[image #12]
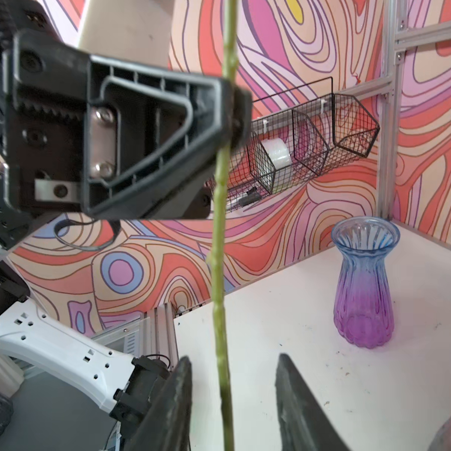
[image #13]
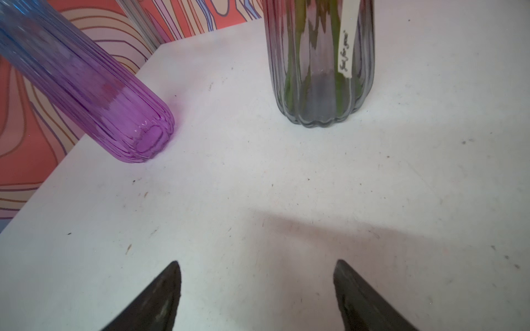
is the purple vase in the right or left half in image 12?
Right.
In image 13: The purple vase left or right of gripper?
Left.
